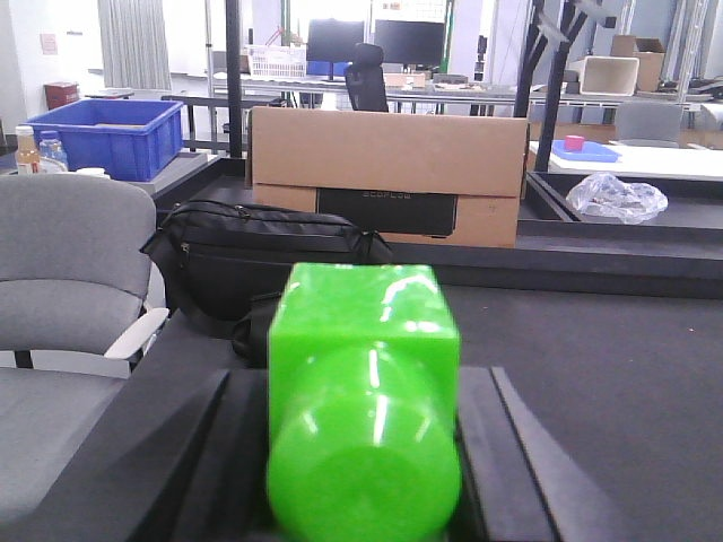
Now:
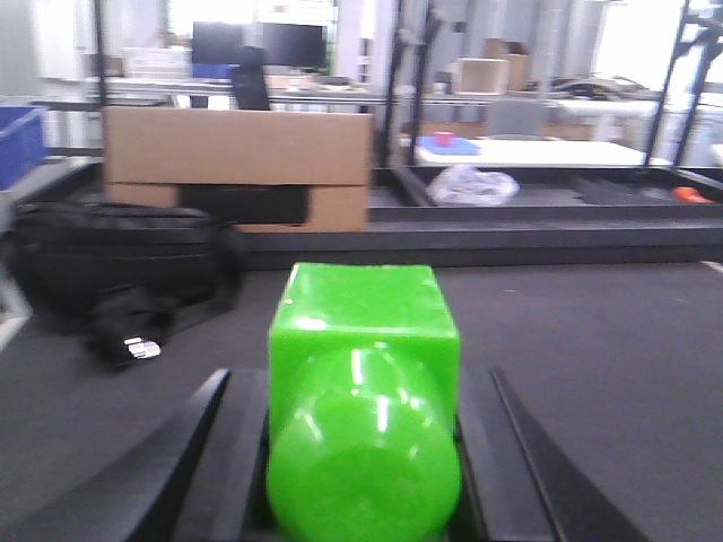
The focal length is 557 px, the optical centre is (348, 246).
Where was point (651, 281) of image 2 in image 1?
out of view
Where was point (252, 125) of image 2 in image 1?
[397, 128]
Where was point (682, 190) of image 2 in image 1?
out of view
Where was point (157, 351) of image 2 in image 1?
hidden
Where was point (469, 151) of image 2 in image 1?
[606, 158]
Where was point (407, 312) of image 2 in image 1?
moved
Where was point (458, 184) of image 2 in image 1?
[598, 195]
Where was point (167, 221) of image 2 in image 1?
[314, 228]
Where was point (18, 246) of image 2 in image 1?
[172, 244]
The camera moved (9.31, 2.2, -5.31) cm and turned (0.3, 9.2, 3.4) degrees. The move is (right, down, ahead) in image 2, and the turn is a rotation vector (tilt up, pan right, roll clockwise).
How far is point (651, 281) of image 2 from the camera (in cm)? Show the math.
Same point in image 1: out of view, so can't triangulate
Depth by eye ≈ 105.2 cm
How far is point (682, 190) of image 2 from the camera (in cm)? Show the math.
Same point in image 1: out of view, so can't triangulate
Depth by eye ≈ 193.7 cm
